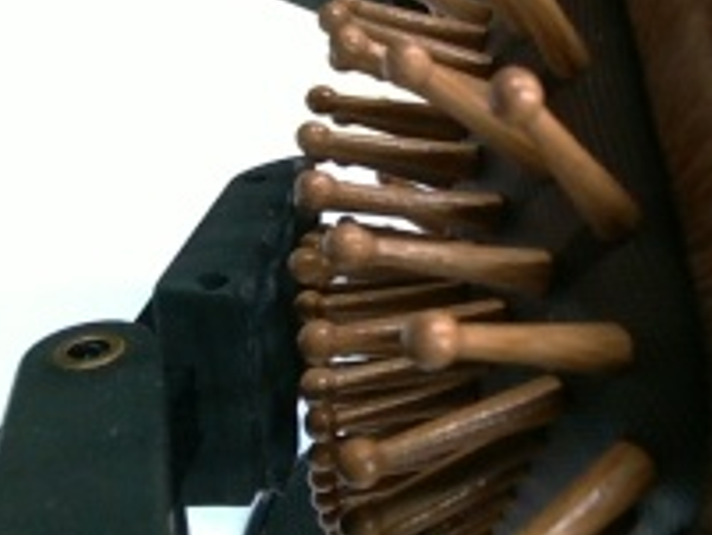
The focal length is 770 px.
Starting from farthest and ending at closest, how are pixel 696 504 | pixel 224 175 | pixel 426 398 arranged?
1. pixel 224 175
2. pixel 426 398
3. pixel 696 504

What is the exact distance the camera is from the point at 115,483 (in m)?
0.067

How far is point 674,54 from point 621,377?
2.7 centimetres

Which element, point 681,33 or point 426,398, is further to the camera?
point 426,398

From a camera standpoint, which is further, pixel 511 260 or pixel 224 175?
pixel 224 175

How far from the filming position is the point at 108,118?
0.260m

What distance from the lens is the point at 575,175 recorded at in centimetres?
6.4

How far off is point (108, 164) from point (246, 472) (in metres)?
0.183

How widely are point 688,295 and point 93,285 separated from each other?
0.665 feet

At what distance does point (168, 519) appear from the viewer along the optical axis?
2.49 inches

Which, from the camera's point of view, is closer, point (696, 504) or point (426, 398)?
point (696, 504)

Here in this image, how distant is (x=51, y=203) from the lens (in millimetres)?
236

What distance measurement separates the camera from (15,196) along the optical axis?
231mm

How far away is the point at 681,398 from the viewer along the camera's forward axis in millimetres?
57

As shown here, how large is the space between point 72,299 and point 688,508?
201 mm

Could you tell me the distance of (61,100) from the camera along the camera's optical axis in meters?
0.253

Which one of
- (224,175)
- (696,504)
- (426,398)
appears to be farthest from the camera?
(224,175)

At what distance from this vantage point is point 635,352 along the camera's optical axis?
0.062 m

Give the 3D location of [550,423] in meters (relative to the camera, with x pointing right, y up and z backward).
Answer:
(0.019, -0.015, -0.072)

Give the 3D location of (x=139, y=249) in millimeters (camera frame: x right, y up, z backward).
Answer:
(-66, 6, -247)

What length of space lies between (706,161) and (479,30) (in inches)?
1.58

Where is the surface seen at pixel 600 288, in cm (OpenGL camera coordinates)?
(2.2, -0.2, -6.6)

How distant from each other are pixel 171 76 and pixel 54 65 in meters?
0.044
